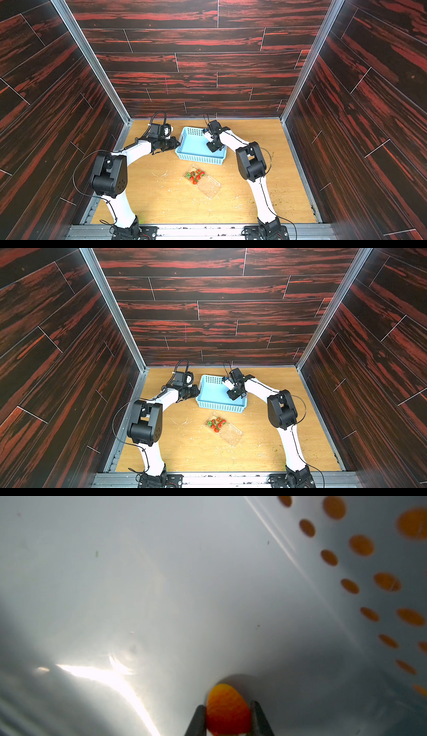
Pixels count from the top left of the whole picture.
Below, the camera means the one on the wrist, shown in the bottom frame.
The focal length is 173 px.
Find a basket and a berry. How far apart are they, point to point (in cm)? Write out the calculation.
Basket: at (133, 568), depth: about 8.9 cm
Berry: at (226, 719), depth: about 8.4 cm
Gap across the image: about 8.5 cm
Depth gap = 8.9 - 8.4 = 0.5 cm
Distance = sqrt(gap across the image^2 + depth gap^2) = sqrt(8.5^2 + 0.5^2) = 8.5 cm
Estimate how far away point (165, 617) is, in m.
0.092
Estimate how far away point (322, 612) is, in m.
0.095
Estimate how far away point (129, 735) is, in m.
0.097
